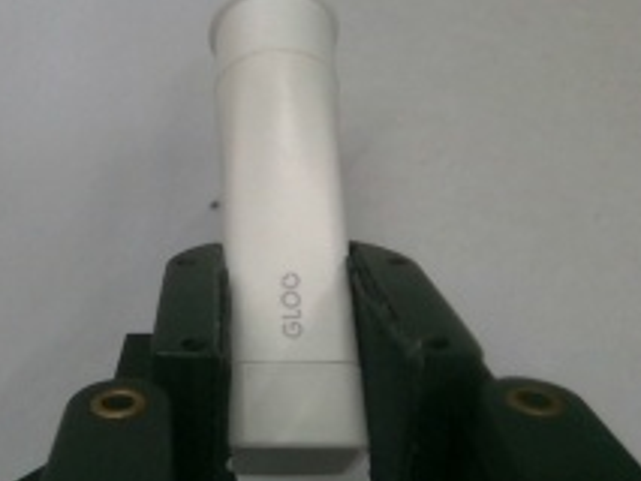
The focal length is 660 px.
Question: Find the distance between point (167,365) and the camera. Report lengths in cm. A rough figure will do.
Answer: 7

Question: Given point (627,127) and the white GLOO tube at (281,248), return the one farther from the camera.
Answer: point (627,127)

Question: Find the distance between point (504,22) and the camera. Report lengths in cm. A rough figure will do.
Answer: 20

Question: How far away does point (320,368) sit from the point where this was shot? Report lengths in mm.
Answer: 85

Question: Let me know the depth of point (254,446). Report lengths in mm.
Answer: 81

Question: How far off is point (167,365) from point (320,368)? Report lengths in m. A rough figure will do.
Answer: 0.02

